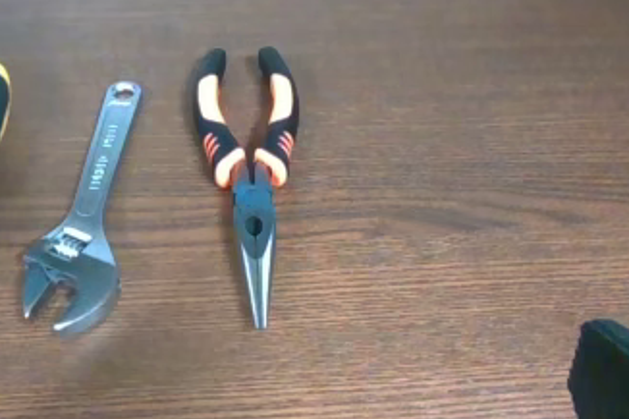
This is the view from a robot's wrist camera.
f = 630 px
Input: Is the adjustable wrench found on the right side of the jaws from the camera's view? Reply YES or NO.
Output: NO
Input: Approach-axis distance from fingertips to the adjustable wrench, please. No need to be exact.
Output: Roughly 14cm.
